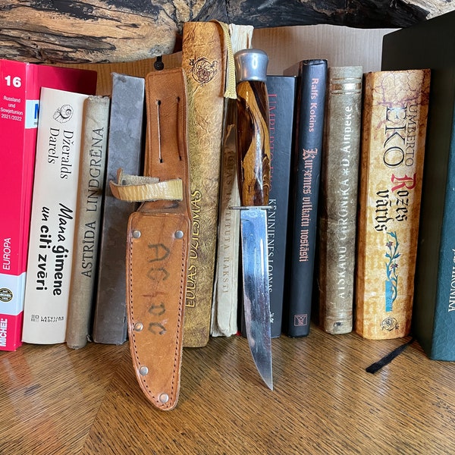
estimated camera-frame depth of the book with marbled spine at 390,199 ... 56.7 centimeters
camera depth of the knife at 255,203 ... 52.0 centimeters
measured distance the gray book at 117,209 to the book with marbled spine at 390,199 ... 20.8 centimeters
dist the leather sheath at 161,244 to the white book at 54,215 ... 9.9 centimeters
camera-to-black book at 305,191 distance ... 56.7 centimeters
